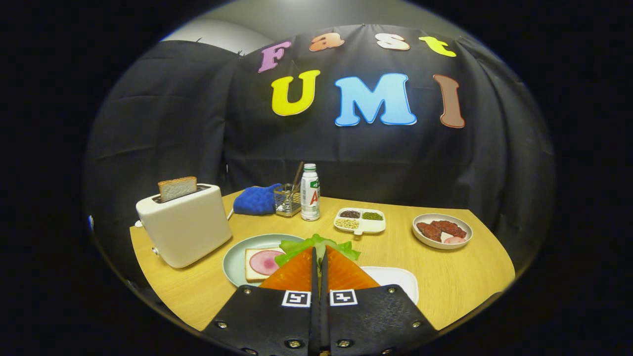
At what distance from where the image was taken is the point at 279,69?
2.380 feet

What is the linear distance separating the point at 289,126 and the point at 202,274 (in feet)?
2.625

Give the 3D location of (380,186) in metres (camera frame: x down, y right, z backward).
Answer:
(0.009, 0.259, -0.680)

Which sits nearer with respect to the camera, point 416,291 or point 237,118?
point 416,291

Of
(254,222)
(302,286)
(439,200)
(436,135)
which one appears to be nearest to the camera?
(302,286)

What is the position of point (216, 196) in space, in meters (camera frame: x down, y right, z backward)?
(0.031, -0.245, -0.323)

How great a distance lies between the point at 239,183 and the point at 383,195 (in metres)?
0.890

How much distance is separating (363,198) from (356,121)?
397mm

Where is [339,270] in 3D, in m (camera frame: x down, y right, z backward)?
(0.069, 0.013, -0.099)

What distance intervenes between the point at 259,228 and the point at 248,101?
0.908 meters

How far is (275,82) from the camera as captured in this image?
0.751m

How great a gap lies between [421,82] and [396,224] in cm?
70.5

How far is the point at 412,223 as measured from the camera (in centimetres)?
48.3

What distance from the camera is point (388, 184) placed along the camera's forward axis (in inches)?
26.20

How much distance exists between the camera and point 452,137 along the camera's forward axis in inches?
20.07

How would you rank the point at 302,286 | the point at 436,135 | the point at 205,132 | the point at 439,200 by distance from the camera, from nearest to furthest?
the point at 302,286 < the point at 436,135 < the point at 439,200 < the point at 205,132

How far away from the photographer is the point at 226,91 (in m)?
0.865

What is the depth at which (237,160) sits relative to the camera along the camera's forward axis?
0.960 meters

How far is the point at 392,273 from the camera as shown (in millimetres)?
253

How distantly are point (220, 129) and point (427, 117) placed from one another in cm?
124.8

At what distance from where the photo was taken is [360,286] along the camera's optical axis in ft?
0.250

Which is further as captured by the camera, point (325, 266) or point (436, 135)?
point (436, 135)

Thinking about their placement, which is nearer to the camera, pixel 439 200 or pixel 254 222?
pixel 254 222
